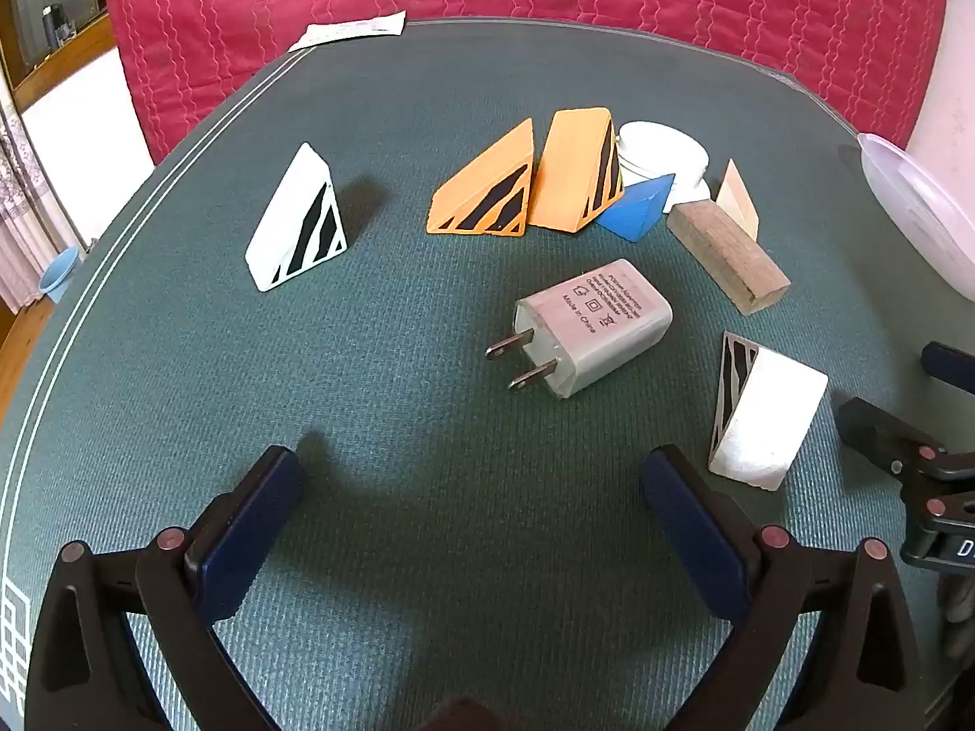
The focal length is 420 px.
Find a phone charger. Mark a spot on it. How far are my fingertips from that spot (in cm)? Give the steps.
Where the fingertips would meet: pixel (473, 436), depth ≈ 13.1 cm
Phone charger: pixel (590, 327), depth ≈ 11.5 cm
Ahead = object depth - fingertip depth = 11.5 - 13.1 = -1.6 cm
Right of the fingertips ≈ 3.3 cm
Down from the fingertips ≈ -3.5 cm
Distance = sqrt(ahead^2 + right^2 + down^2) = sqrt((-1.6)^2 + 3.3^2 + (-3.5)^2) = 5.1 cm
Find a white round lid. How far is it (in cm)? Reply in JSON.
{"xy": [664, 152], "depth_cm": 17.9}
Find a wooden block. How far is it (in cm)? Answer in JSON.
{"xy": [728, 256], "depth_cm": 14.6}
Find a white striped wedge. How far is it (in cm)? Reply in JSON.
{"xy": [300, 219], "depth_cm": 14.2}
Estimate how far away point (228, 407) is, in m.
0.122
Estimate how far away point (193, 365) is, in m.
0.132
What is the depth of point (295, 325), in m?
0.143
